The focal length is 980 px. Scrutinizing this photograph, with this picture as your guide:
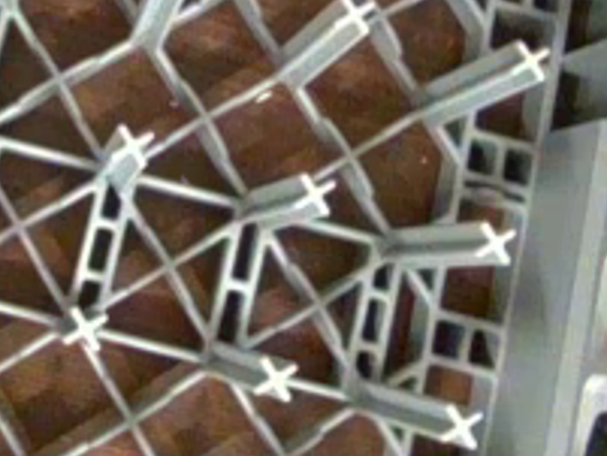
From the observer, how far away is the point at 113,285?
1.131 feet

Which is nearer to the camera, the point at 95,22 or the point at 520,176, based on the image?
the point at 95,22

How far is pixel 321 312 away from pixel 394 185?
5.5cm

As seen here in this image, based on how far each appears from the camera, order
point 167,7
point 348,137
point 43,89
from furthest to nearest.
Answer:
1. point 348,137
2. point 43,89
3. point 167,7

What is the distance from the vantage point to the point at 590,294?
33.6 cm

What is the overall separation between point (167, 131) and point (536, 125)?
137mm

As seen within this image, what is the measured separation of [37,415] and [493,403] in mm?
160

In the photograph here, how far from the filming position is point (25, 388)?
1.110 ft

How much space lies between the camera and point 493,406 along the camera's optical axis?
0.371 m

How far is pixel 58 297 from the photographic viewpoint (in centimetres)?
33.7

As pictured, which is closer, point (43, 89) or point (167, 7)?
point (167, 7)

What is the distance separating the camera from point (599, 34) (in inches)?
15.08

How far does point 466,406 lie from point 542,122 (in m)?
0.107

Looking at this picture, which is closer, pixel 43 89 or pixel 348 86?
pixel 43 89

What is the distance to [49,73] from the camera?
1.131 ft

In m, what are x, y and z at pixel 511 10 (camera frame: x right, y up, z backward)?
(0.077, 0.083, -0.385)

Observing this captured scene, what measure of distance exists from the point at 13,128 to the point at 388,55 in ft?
0.467

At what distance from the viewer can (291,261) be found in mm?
361

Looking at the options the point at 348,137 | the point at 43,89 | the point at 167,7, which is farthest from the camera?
the point at 348,137

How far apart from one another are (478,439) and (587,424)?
4.9 centimetres

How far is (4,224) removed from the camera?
336mm

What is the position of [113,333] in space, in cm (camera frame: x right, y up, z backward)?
(-6.6, -3.7, -34.0)

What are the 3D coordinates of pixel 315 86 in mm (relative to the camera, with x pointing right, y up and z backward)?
(3, 53, -372)
